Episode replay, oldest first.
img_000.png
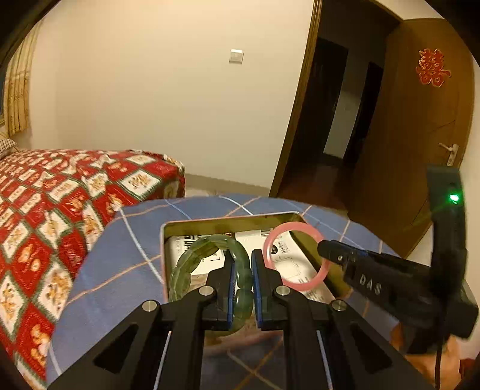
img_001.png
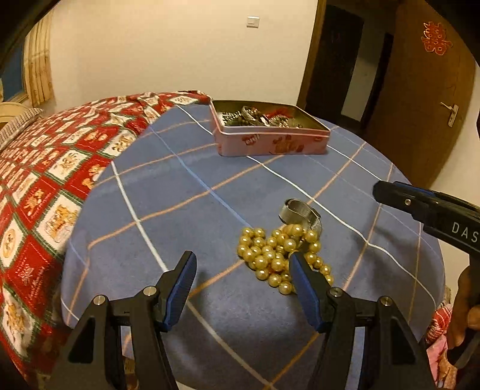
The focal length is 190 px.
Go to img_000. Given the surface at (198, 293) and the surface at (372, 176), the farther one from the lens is the surface at (372, 176).
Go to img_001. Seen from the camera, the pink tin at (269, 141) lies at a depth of 26.6 centimetres.
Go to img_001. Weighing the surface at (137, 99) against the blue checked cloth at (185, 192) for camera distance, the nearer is the blue checked cloth at (185, 192).
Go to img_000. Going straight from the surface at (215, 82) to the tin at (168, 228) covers 118.4 centimetres.
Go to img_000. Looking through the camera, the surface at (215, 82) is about 102.3 centimetres away.
